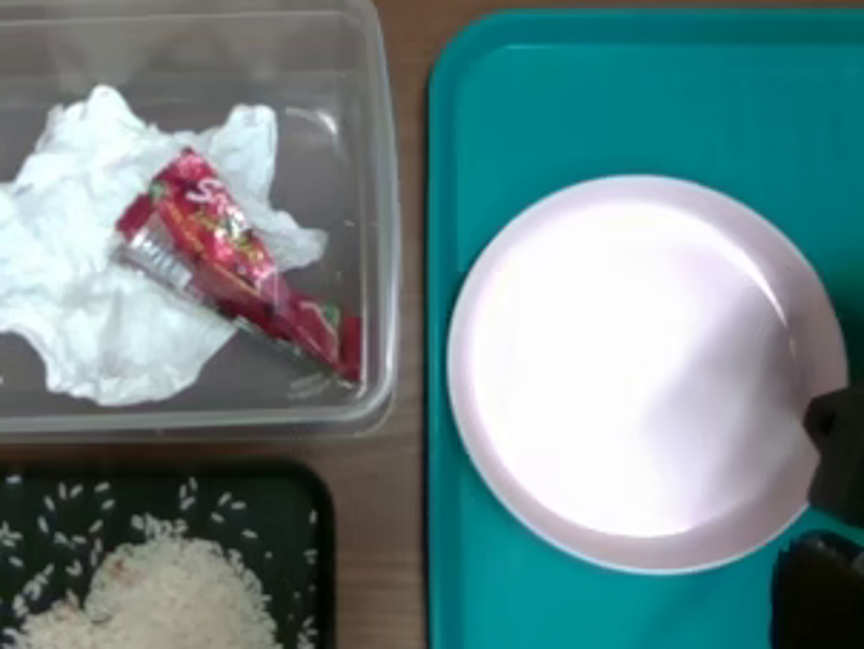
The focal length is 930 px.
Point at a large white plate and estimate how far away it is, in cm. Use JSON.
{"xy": [648, 350], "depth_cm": 45.8}
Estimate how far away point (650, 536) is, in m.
0.44
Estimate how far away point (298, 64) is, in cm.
46.1
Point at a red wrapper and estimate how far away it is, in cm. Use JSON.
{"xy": [195, 247], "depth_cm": 42.7}
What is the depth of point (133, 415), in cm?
42.7
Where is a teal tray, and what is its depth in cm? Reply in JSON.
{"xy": [753, 104], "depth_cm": 48.7}
